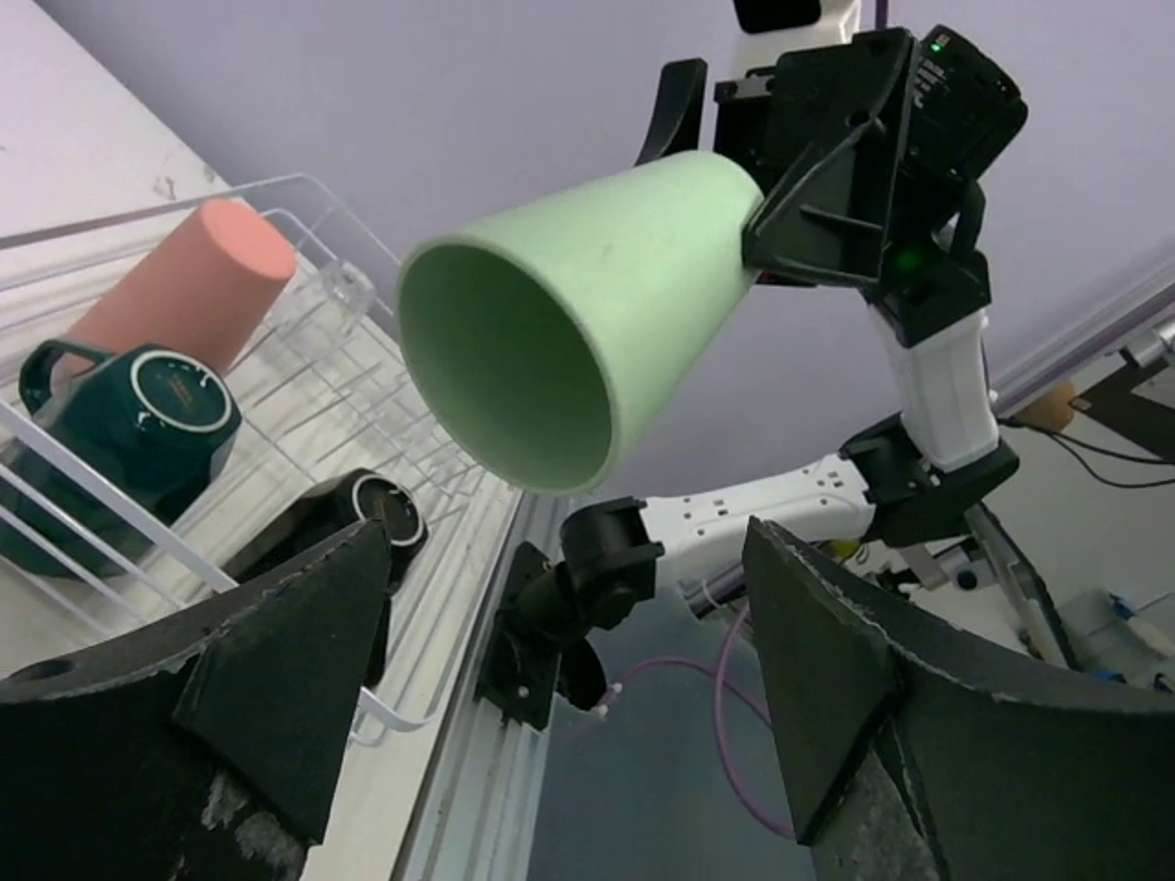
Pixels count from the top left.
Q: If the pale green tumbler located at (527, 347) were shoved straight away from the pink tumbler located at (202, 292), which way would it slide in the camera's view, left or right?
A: right
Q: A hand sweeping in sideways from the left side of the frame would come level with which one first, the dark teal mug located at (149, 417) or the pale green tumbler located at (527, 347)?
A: the dark teal mug
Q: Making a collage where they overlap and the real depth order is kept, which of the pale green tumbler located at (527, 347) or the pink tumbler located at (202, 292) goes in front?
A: the pale green tumbler
